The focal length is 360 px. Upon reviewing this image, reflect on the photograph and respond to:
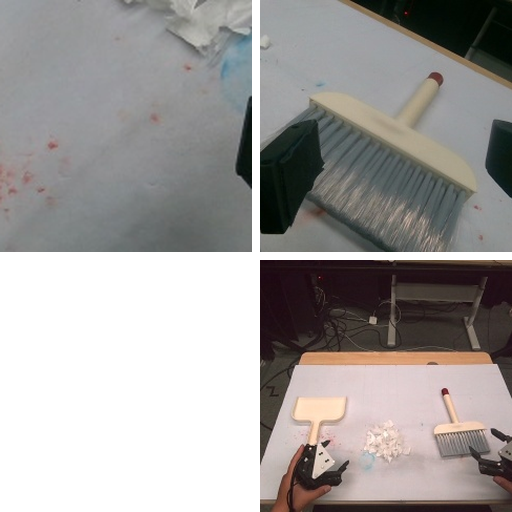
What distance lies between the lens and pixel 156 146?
145mm

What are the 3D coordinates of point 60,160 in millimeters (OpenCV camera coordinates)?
(-28, 14, 150)

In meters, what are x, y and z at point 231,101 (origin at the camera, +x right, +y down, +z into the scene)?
(0.042, -0.009, 0.150)

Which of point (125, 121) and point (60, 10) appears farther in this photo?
point (60, 10)

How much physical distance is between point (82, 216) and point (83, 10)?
0.12 m

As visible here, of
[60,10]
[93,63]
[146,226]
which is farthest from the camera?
[60,10]

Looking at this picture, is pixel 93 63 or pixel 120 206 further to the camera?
pixel 93 63

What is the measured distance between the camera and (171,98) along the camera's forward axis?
0.514ft

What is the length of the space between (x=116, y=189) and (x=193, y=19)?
0.290ft

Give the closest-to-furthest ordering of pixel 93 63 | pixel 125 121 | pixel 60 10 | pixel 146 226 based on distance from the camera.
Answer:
pixel 146 226
pixel 125 121
pixel 93 63
pixel 60 10

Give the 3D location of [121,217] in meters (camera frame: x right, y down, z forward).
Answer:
(-0.002, 0.034, 0.131)

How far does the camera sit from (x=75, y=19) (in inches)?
7.85

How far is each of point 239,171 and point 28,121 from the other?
9.8cm

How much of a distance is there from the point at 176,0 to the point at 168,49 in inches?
1.10

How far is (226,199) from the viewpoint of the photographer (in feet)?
0.42

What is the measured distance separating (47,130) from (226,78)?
0.08 m

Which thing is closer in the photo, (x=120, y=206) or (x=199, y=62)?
(x=120, y=206)

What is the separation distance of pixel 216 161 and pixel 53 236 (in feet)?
0.22

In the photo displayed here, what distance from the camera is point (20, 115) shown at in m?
0.17

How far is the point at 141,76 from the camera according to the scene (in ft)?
0.55

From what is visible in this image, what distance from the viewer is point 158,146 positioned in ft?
0.47

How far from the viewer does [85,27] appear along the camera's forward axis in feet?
0.64

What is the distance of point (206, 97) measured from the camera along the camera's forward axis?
0.15 metres
